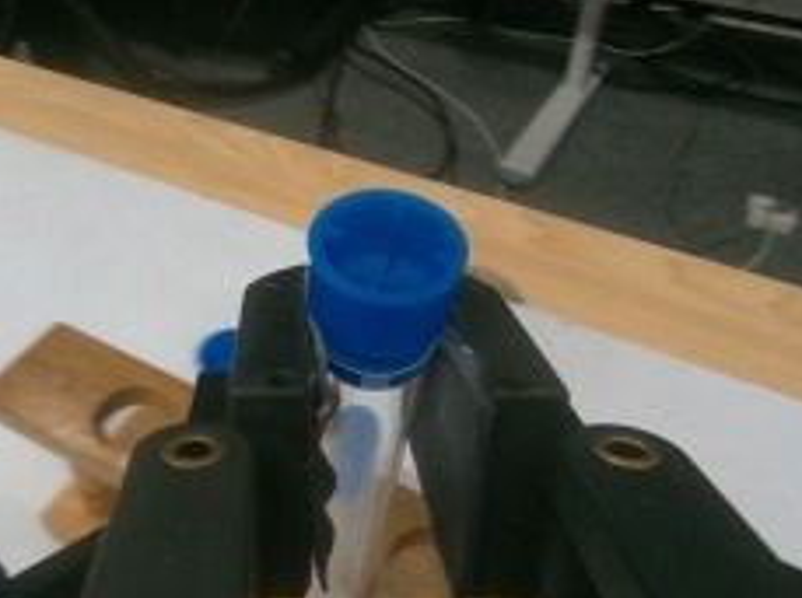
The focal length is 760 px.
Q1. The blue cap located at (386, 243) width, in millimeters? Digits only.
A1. 13

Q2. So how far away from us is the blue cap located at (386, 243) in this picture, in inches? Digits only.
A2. 2.8

